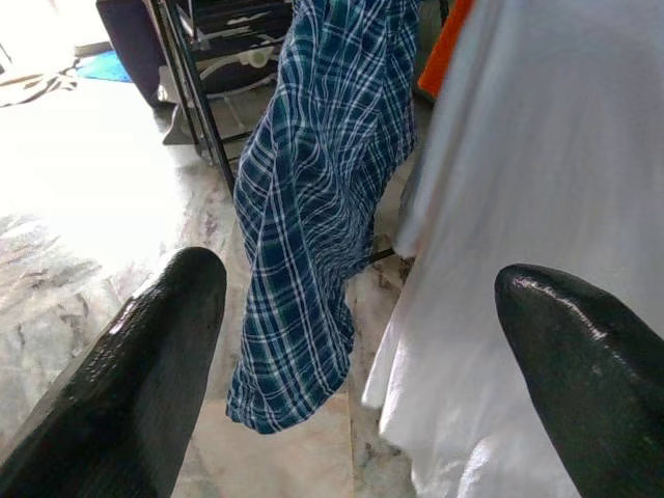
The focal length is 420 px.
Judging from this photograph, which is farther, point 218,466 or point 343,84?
point 218,466

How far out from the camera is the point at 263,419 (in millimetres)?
342

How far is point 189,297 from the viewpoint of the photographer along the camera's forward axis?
0.08 metres

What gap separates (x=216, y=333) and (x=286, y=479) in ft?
2.30

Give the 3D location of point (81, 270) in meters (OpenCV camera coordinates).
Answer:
(-0.635, 0.054, 1.043)

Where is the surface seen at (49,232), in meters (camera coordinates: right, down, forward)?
(-0.791, -0.045, 1.151)

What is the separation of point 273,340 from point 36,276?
3.297 feet

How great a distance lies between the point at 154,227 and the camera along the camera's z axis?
1.14m

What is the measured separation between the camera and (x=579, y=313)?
71 millimetres

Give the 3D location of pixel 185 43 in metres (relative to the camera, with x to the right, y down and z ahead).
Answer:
(-0.321, -0.446, 0.895)

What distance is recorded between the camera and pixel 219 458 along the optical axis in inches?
28.35

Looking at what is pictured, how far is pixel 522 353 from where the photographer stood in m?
0.09

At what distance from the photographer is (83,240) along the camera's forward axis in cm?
112.3

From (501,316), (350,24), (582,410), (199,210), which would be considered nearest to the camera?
(582,410)

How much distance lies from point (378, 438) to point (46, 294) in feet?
2.77

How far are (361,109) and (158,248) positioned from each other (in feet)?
2.94

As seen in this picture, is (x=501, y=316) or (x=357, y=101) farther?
(x=357, y=101)

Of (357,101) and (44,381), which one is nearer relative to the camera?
(357,101)

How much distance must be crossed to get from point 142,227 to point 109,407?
3.928 ft

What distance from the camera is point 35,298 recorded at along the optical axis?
989 millimetres

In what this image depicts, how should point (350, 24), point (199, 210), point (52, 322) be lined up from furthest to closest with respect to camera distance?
point (199, 210) → point (52, 322) → point (350, 24)

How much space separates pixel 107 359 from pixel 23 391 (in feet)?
3.27

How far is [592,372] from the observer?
0.218ft
